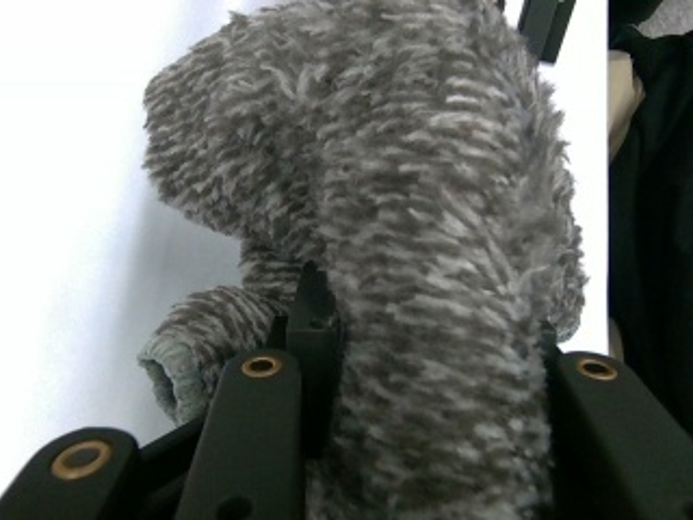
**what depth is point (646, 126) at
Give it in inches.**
11.7 inches.

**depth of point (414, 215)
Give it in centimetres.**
6.9 centimetres.

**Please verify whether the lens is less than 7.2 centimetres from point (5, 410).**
No.

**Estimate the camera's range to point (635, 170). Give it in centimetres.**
29.0 centimetres.

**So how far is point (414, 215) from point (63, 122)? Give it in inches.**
6.7 inches.

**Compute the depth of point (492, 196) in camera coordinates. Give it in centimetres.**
6.9 centimetres.

